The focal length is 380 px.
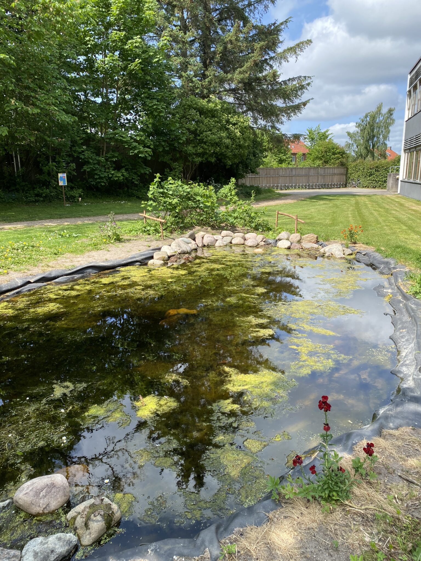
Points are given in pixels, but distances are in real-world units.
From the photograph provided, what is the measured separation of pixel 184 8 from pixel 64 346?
1797 cm

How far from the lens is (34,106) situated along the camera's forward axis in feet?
38.2

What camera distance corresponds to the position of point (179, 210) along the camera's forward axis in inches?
377

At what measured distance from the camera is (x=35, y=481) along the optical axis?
212 cm

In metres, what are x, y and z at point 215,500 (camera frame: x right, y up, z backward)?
(0.03, -1.23, -2.14)

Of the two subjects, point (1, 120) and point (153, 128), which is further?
point (153, 128)

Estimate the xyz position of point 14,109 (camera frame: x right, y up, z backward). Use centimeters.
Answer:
(-612, 535, -1198)

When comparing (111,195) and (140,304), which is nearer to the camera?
(140,304)

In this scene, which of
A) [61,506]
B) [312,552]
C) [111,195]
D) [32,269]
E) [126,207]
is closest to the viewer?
[312,552]

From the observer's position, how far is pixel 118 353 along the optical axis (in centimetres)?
394

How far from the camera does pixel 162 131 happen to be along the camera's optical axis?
17.3 meters

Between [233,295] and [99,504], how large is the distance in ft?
12.5

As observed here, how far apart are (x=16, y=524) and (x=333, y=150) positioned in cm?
3310

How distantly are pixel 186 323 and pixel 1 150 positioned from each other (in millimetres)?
11958

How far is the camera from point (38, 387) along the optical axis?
3.33 metres

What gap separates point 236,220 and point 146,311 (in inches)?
218

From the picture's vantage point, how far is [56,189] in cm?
1495

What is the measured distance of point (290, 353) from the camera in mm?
3854

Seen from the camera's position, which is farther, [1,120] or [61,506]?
[1,120]

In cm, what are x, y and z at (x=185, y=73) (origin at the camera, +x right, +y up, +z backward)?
(-107, 904, -1669)

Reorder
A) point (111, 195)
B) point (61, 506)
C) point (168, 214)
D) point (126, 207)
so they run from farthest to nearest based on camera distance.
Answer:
point (111, 195), point (126, 207), point (168, 214), point (61, 506)

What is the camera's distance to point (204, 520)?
202 centimetres

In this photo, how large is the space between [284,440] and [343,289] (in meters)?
3.56
